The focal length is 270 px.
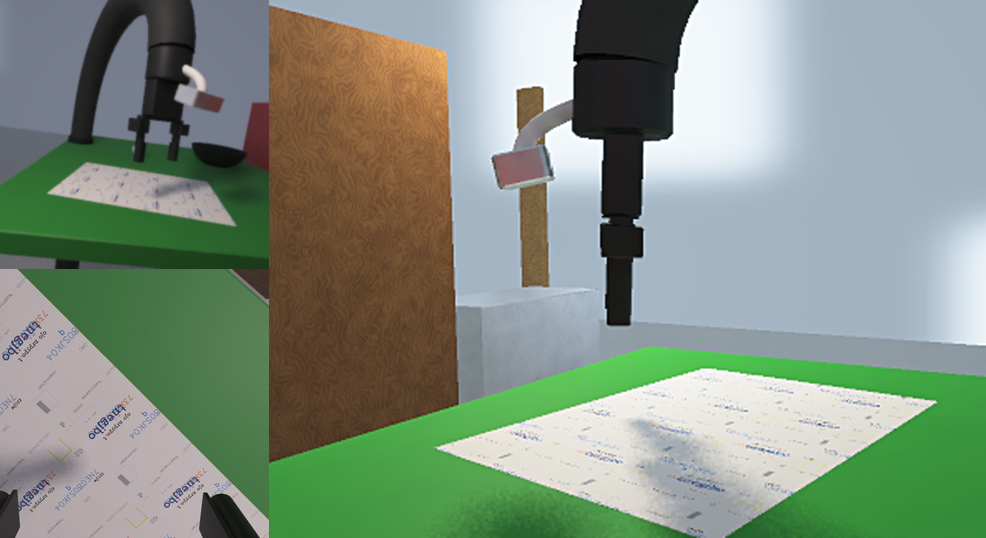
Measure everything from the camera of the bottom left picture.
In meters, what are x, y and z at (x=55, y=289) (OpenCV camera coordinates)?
(-0.044, -0.064, 0.151)

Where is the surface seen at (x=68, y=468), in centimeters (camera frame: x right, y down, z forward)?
(-4.2, 4.2, 17.3)

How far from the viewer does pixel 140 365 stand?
164 millimetres

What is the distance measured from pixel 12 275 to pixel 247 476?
0.189 metres

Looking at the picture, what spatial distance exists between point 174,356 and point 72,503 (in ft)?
0.375

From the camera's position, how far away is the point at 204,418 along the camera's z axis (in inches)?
6.89

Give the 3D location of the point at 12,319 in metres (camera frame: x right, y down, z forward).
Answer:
(-0.069, -0.048, 0.152)

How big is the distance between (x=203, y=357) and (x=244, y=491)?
95 mm

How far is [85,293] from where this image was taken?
153 mm

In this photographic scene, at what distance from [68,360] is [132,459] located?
0.241 feet

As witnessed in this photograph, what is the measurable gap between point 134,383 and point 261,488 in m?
0.111

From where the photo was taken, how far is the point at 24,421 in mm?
164

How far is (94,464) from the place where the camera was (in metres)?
0.174

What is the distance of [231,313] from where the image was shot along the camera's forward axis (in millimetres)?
163

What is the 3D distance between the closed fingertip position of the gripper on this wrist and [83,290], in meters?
0.117

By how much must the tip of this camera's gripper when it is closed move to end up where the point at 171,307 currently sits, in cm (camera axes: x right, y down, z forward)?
(3.0, -9.5, 5.6)

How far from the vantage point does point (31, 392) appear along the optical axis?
16.1cm

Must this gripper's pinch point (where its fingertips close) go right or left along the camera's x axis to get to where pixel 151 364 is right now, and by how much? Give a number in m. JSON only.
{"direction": "right", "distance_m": 0.019}

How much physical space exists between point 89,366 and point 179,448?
76mm

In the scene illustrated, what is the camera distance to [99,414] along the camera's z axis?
0.550 ft

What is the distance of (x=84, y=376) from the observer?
0.532ft
